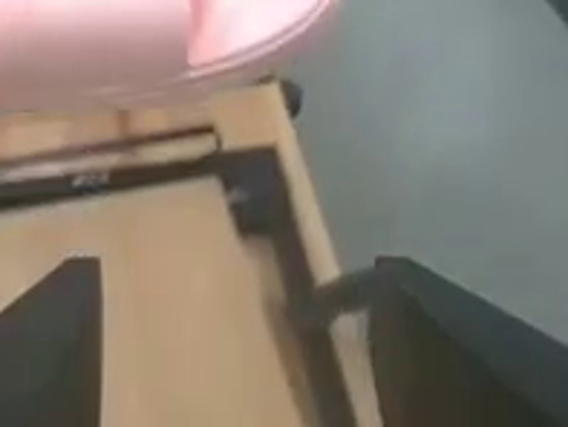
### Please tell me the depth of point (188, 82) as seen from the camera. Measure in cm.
28.4

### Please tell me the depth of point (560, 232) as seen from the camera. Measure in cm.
201.9

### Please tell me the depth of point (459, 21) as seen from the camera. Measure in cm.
261.0

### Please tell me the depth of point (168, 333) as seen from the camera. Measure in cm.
60.7

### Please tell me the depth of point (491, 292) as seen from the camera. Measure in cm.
188.5

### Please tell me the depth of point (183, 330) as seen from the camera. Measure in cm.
61.4

